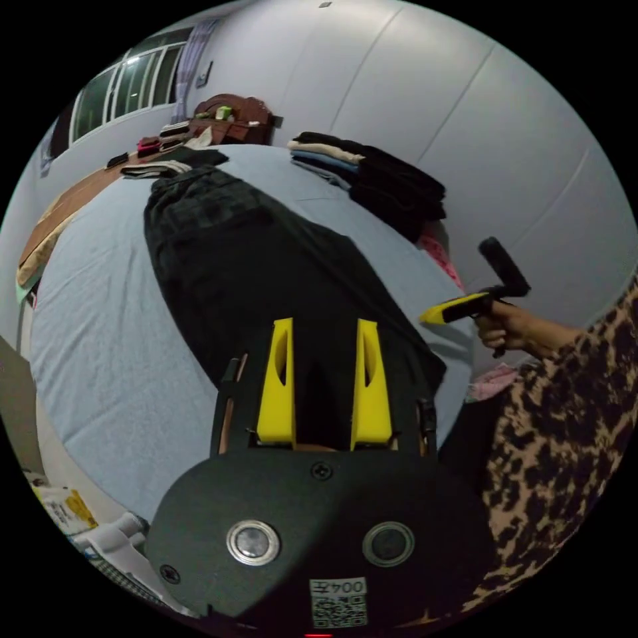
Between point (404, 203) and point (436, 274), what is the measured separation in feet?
0.758

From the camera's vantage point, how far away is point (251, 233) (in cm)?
28.0

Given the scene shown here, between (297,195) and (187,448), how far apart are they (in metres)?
0.565

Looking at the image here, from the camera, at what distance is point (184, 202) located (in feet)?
0.860

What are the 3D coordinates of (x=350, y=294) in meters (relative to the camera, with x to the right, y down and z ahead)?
(0.045, -0.050, 0.293)

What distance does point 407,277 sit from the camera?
40.6cm

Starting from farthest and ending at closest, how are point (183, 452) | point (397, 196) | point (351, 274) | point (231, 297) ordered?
point (397, 196)
point (351, 274)
point (231, 297)
point (183, 452)

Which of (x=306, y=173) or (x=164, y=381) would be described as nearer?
(x=164, y=381)

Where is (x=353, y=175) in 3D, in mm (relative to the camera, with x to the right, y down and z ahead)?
(103, -497, 497)

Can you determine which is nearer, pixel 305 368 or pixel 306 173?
pixel 305 368

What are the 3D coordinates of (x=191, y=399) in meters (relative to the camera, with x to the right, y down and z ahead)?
(-0.140, 0.078, 0.162)

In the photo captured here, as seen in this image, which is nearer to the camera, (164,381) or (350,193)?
(164,381)

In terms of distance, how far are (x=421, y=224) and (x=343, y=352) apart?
48.8cm

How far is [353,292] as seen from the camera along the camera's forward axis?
0.973 ft

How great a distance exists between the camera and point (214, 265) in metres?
0.232

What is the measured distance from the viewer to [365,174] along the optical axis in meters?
0.458

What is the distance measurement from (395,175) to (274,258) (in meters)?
0.460

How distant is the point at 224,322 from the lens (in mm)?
207

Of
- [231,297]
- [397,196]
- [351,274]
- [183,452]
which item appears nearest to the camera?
[183,452]

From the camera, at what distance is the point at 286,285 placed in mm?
259

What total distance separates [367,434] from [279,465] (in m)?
0.034

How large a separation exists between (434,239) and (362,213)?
354 mm

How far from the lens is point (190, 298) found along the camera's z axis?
0.661 feet
